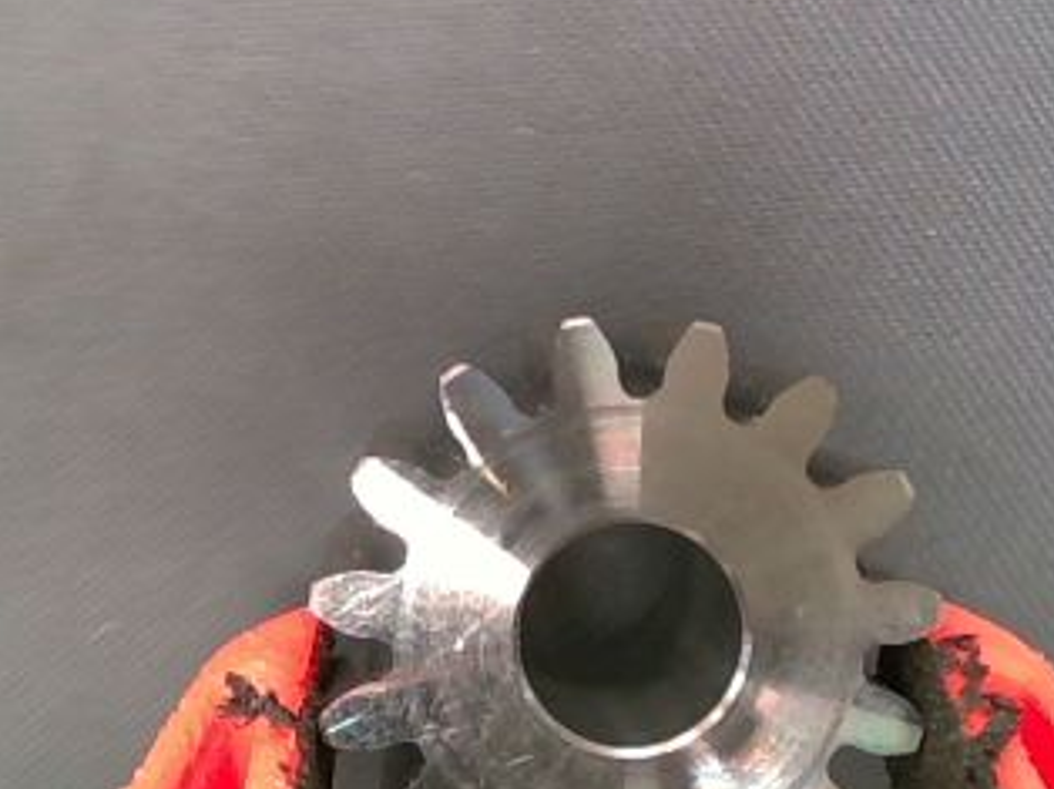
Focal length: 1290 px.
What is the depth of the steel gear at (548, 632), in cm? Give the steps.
Real span ≈ 3.7 cm
Edge pixels: (332, 626), (893, 642)
Span in the image = √((893 − 332)² + (642 − 626)²) = 561 px
Distance = focal length × real span ÷ span in the image = 1290 × 3.7 ÷ 561 = 8.5 cm
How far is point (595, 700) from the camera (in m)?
0.08
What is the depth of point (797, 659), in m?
0.08
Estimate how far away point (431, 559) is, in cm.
8.4
